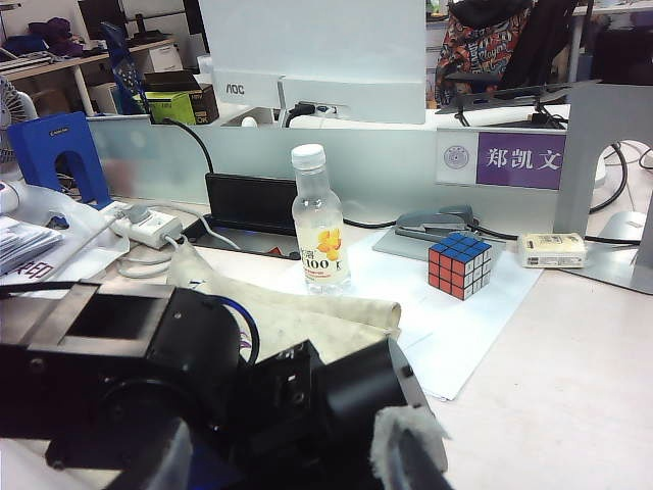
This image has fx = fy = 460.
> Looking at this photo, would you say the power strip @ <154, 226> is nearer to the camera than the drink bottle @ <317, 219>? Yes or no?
No.
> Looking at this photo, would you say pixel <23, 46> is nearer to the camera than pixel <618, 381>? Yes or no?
No.
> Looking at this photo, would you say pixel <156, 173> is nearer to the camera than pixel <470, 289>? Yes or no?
No.
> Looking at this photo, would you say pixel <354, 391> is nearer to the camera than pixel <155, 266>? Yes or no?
Yes.
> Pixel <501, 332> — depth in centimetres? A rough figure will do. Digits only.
54
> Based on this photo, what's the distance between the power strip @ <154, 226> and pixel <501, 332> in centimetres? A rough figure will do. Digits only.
57
